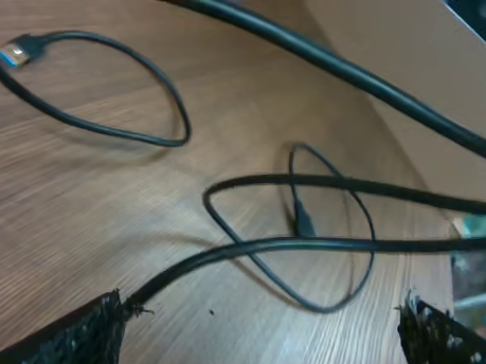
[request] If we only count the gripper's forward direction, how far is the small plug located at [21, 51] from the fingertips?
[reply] approximately 7.0 in
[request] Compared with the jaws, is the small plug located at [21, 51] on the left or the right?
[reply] left
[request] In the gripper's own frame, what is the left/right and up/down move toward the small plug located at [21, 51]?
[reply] 6.6 in left / 2.2 in up
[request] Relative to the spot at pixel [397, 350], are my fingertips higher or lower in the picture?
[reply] higher
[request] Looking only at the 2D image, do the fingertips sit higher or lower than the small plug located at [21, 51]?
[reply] lower
